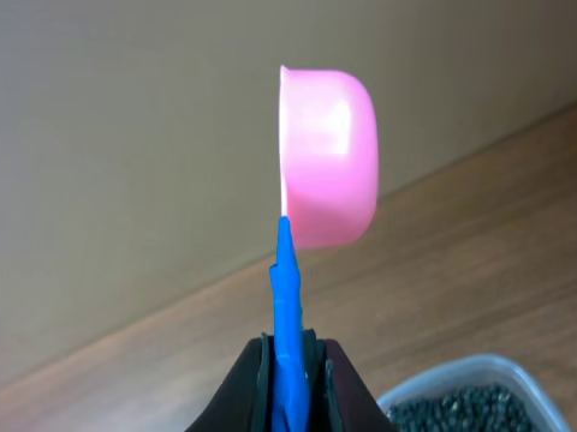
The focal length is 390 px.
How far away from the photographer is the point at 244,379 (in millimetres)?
71

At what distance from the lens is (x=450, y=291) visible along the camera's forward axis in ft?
1.589

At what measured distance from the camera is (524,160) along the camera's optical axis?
0.560 m

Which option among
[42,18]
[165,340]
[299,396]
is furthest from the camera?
[165,340]

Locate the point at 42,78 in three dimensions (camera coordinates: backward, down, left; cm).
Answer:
(-38.5, -13.6, 24.2)

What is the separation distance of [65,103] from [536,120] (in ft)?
2.114

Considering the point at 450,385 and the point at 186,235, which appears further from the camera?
the point at 186,235

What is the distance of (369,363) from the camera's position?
18.50 inches

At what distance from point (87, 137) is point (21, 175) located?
9.2 centimetres

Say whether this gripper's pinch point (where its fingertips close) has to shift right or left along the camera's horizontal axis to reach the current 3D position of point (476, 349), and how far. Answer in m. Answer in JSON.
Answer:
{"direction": "right", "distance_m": 0.209}

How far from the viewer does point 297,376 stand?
0.245 ft

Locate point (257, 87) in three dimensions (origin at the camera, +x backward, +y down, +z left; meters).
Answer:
(-0.446, -0.148, 0.035)

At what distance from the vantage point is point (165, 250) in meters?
0.578

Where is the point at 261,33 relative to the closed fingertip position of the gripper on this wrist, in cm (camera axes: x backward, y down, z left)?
(-31.2, -22.7, 3.0)

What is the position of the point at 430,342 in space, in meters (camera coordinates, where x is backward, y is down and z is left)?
(-0.456, 0.150, -0.168)

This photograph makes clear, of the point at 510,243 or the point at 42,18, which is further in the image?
the point at 510,243

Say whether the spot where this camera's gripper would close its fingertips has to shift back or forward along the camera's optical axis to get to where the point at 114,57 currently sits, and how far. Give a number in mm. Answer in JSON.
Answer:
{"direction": "forward", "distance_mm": 293}

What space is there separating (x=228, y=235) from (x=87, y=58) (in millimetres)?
299

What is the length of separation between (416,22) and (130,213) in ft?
1.394

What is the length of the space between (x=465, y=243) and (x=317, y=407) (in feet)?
1.634

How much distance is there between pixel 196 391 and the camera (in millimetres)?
540

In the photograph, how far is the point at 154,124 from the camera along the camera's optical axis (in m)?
0.445

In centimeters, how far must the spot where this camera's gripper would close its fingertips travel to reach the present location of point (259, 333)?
48.5

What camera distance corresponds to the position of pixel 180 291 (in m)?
0.648

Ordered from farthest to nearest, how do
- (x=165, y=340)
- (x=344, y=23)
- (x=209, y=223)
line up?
(x=165, y=340)
(x=209, y=223)
(x=344, y=23)

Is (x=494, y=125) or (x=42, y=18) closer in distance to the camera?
(x=42, y=18)

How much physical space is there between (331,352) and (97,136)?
1.426 ft
